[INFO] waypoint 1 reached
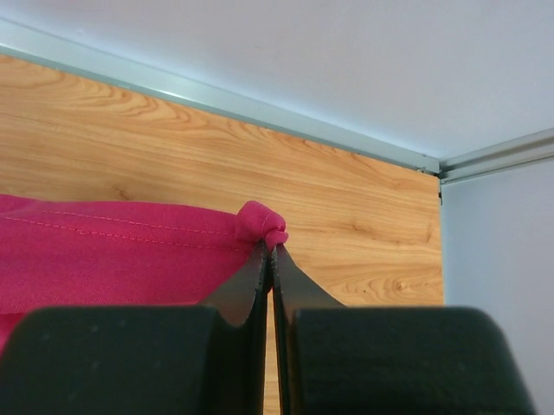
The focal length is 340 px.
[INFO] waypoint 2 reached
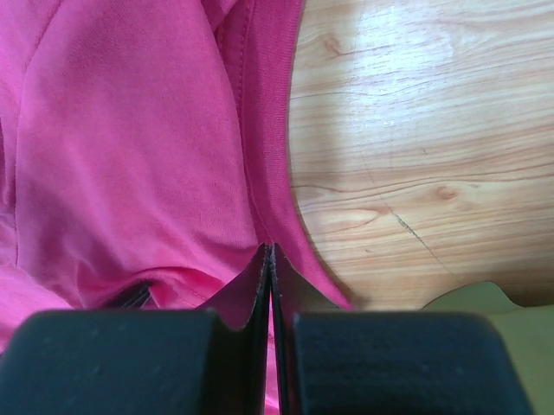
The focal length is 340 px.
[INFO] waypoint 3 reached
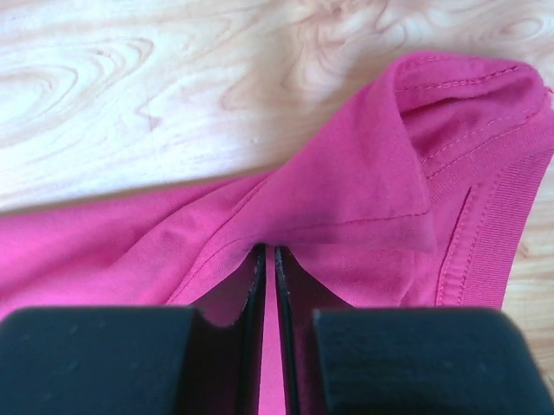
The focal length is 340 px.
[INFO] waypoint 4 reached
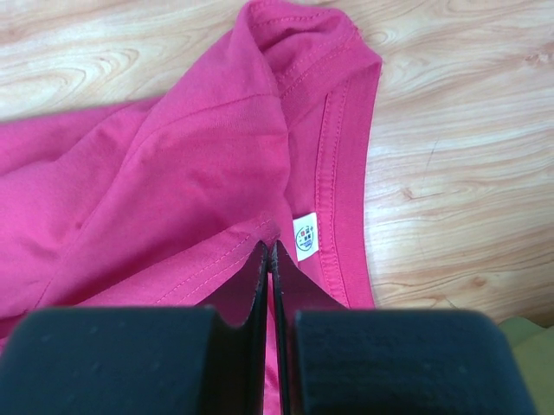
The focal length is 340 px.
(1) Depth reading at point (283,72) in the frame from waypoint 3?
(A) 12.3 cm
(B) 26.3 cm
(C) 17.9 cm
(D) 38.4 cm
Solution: A
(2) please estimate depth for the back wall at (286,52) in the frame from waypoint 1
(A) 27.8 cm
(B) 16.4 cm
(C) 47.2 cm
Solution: A
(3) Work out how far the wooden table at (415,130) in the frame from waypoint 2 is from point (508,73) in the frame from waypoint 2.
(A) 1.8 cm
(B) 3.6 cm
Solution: B
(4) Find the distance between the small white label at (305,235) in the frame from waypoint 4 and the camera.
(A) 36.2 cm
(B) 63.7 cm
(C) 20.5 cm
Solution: C
